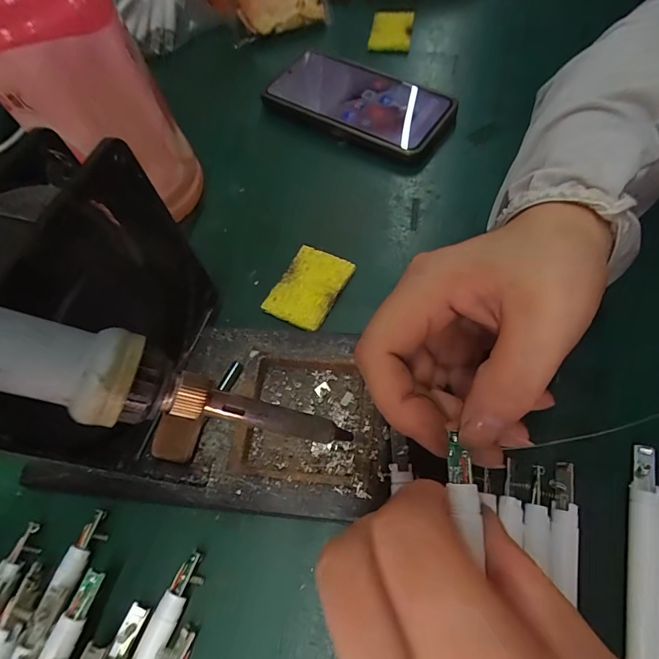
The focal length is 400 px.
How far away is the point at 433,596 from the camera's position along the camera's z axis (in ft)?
0.294

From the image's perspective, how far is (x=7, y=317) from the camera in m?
0.085

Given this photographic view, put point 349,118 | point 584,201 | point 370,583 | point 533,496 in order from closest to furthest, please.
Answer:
point 370,583 < point 584,201 < point 533,496 < point 349,118

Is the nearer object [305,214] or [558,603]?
[558,603]

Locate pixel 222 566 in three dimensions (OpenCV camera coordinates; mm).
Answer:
(-53, 118, 200)

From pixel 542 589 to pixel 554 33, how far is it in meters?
0.560

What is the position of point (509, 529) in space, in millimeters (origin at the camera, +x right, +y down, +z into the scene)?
(85, 94, 189)

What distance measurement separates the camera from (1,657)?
168mm

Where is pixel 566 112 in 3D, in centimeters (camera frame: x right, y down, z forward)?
(13.0, -11.9, 21.7)

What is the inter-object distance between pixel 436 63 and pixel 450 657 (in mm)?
423

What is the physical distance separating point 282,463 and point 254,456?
0.62 inches

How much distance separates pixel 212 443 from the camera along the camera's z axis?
0.216m

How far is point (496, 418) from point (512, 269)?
2.16 inches

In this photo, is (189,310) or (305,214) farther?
(305,214)

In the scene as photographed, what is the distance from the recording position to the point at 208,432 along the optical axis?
0.719 feet

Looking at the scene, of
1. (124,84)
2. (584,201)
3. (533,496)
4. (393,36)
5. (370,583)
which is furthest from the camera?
(393,36)

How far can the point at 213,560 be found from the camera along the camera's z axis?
20.1 cm

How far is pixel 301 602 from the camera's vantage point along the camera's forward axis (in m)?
0.190

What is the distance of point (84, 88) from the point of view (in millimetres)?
207

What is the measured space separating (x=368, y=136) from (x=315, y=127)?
50 millimetres

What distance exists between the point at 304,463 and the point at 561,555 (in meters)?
0.126

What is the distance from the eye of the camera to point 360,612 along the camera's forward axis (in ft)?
0.332

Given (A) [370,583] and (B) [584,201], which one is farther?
(B) [584,201]
